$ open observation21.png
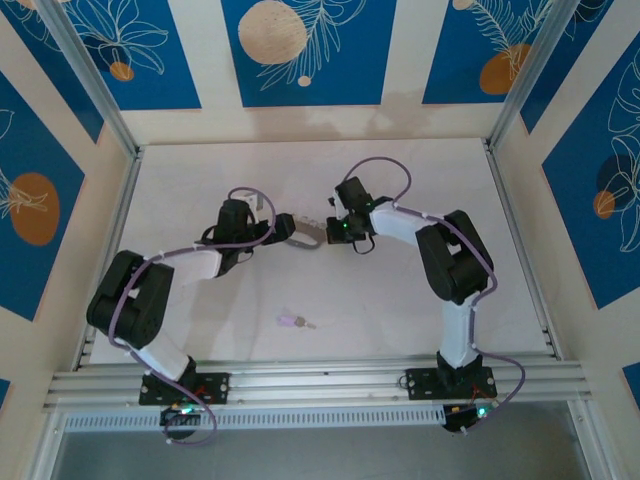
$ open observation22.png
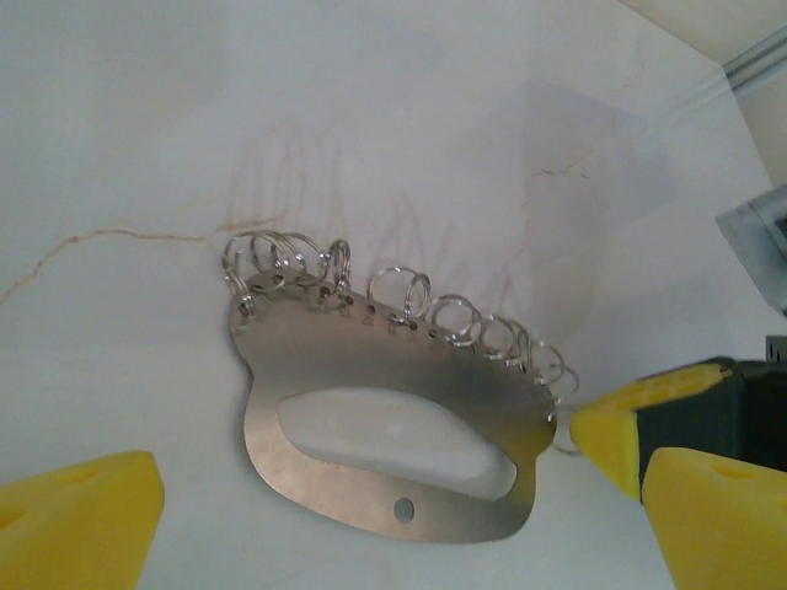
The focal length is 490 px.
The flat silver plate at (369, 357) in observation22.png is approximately 79 mm in width.
